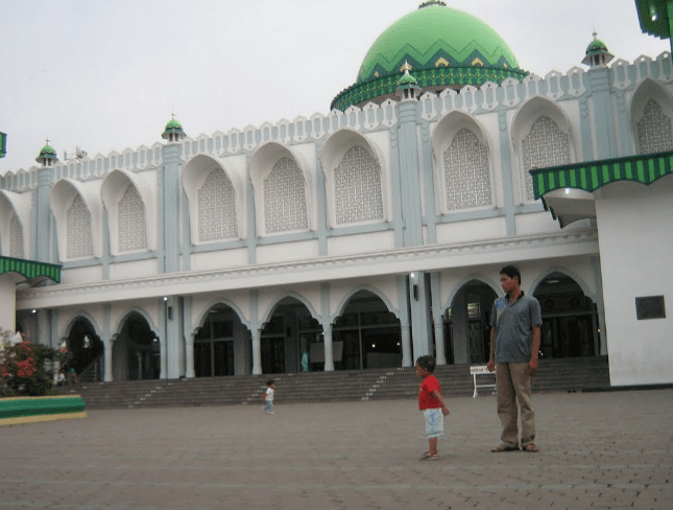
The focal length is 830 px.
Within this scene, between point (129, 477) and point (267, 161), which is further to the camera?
point (267, 161)

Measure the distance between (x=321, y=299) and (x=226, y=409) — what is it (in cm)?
649

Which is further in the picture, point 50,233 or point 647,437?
point 50,233

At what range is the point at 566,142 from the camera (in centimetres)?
2391

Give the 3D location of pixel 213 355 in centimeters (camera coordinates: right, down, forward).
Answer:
(-468, 383, 3148)

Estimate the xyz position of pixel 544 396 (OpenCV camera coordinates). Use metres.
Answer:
(4.54, 3.09, 18.12)

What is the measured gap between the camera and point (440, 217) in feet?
81.0

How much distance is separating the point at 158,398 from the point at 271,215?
6797mm

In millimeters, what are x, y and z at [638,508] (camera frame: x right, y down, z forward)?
(1658, 1391, 4555)

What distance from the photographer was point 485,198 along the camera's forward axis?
2455cm

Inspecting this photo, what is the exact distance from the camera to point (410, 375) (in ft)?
74.7

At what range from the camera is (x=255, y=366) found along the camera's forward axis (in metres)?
26.3

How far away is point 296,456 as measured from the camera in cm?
812

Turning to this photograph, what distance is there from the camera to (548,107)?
23.9m

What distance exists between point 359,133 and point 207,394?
9010 millimetres

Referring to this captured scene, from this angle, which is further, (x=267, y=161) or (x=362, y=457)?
(x=267, y=161)

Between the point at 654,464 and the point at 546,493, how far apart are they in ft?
4.86

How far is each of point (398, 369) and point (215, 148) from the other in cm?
999

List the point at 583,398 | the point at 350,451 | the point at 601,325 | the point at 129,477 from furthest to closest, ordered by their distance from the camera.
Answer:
the point at 601,325, the point at 583,398, the point at 350,451, the point at 129,477

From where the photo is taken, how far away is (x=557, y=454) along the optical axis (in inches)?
278

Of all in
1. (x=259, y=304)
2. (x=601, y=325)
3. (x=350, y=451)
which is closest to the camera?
(x=350, y=451)

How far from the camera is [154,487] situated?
245 inches

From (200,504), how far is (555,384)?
1659cm
